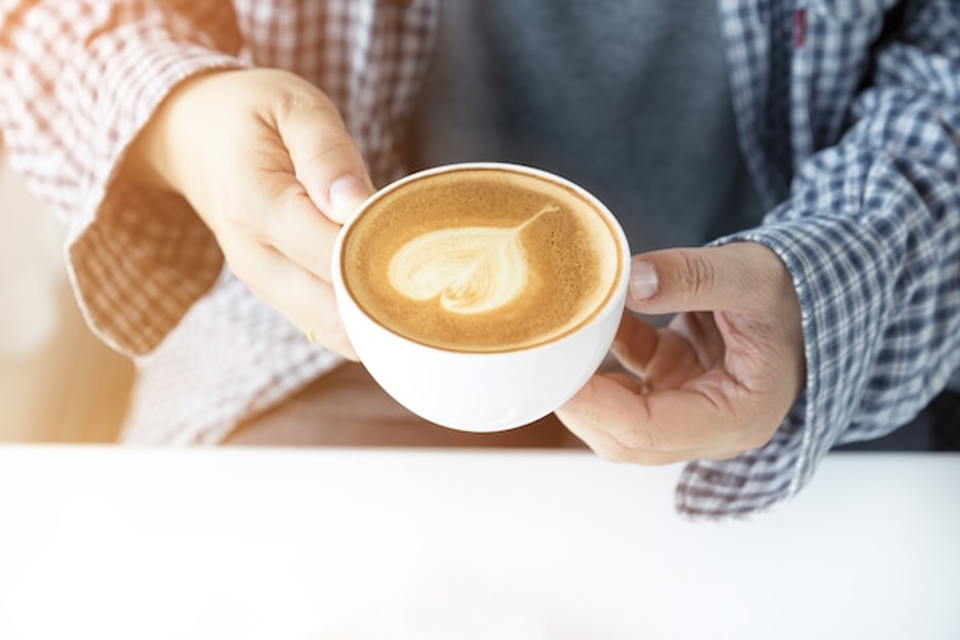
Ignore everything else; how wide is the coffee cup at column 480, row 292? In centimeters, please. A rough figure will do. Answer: 10 cm
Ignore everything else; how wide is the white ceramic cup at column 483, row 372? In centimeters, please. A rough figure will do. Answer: 9 cm
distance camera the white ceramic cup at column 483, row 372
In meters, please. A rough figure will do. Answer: 0.49 m
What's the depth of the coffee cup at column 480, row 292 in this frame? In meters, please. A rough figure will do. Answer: 0.53 m
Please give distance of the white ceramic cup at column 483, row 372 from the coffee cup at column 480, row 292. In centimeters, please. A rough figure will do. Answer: 4 cm
